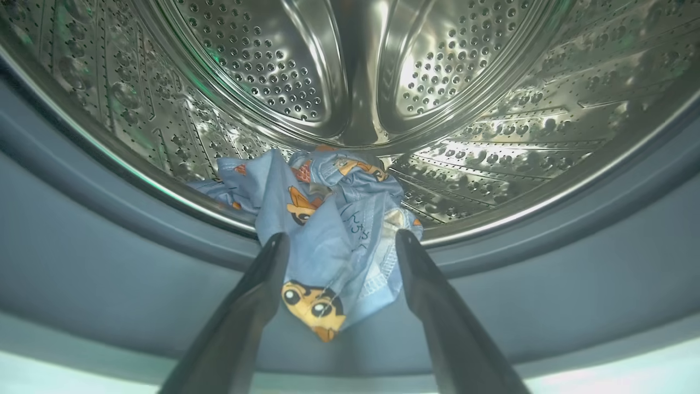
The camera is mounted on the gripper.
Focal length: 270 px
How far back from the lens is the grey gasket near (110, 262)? 0.105 meters
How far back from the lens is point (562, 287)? 0.130 meters
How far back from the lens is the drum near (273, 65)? 0.355 meters
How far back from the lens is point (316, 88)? 0.371 meters
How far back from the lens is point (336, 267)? 0.147 meters
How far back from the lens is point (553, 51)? 0.300 meters
